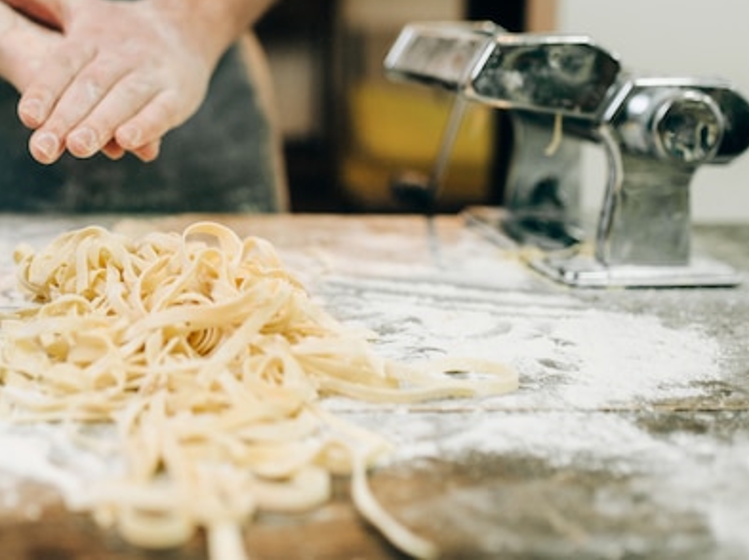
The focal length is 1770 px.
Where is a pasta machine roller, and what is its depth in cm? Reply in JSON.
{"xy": [570, 122], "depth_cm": 114.3}
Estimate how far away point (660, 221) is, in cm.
109.1
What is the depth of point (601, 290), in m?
1.062
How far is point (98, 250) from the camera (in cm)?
99.9
